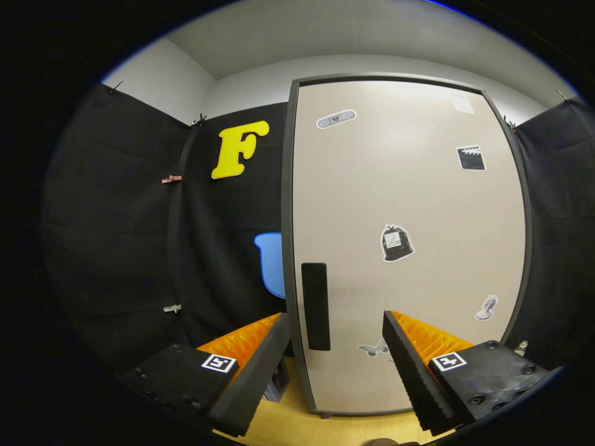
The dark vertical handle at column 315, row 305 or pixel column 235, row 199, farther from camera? Pixel column 235, row 199, it's more distant.
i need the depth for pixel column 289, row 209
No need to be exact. The camera is 27 cm from pixel column 289, row 209.
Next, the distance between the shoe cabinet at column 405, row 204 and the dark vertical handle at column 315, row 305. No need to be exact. I'd say 19 cm.
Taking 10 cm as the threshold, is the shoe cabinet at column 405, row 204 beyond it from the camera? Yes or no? Yes
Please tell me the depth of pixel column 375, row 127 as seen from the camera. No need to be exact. About 24 cm from the camera.
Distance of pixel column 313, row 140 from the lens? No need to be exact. 26 cm, roughly.
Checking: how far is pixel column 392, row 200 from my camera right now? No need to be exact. 22 cm, roughly.
